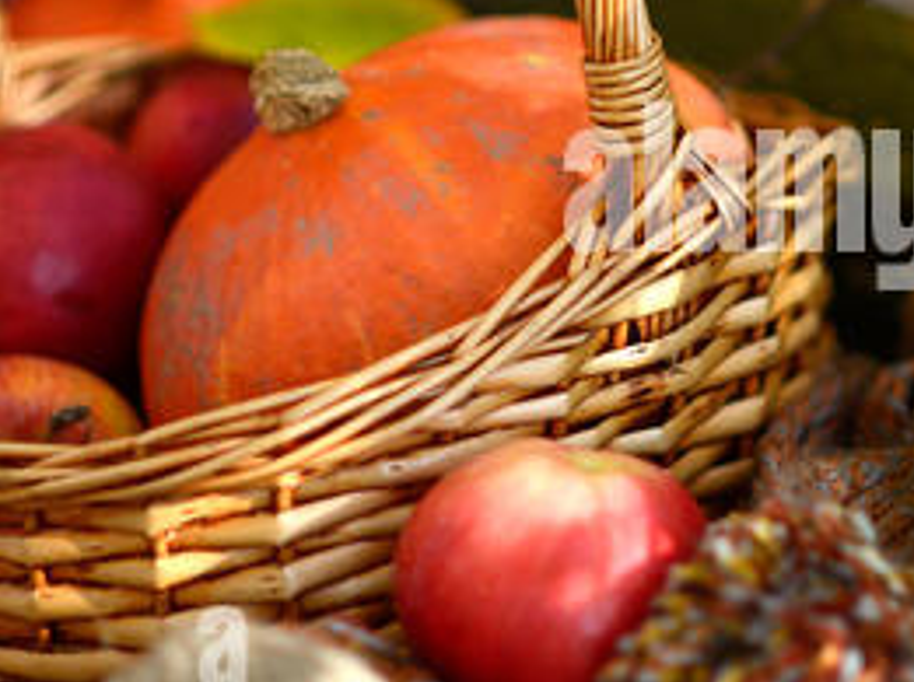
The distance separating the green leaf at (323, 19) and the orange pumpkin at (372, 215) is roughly two hundred nine millimetres.
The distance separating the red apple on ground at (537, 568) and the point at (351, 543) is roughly sixty-two millimetres.
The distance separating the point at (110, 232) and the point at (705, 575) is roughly two hundred forty millimetres.
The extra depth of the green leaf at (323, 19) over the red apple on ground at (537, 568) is two hundred fifty-seven millimetres.
